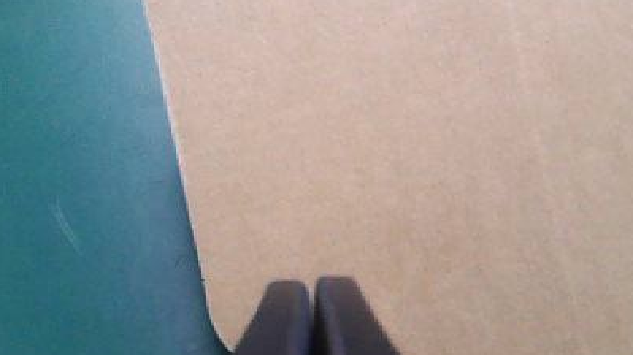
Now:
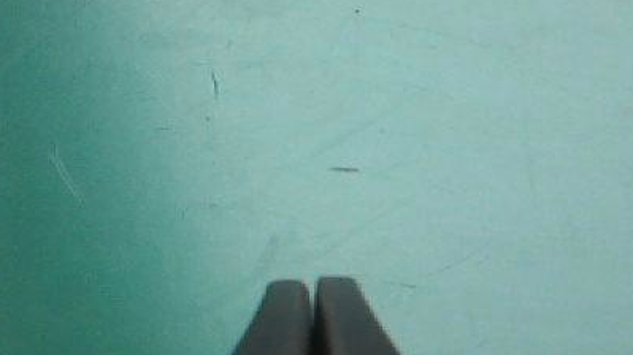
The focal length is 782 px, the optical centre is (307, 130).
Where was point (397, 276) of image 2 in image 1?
hidden
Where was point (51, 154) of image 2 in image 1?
[53, 206]
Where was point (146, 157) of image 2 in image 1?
[142, 209]
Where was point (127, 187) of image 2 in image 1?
[124, 238]
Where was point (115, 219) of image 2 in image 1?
[111, 268]
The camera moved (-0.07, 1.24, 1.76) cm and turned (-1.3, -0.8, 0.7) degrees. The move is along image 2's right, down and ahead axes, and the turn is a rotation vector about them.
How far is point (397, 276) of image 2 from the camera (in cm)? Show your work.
Match in image 1: hidden, so can't triangulate
Depth by eye ≈ 23.0 cm
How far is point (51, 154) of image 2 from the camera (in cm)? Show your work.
Match in image 1: (53, 206)
Lens distortion: small
Without the rotation = (53, 206) rotated by (1.3, 0.8, -0.7) degrees = (66, 191)
Shift in y = 191 − 154 = 37 px
Pixels from centre = 191 − 130 = 61 px
Depth = (focal length × move down − pixels from centre × move ahead) / shift = (782 × 1.24 − 61 × 1.76) / 37 = (969.68 − 107.36) / 37 = 862.32 / 37 = 23.3 cm
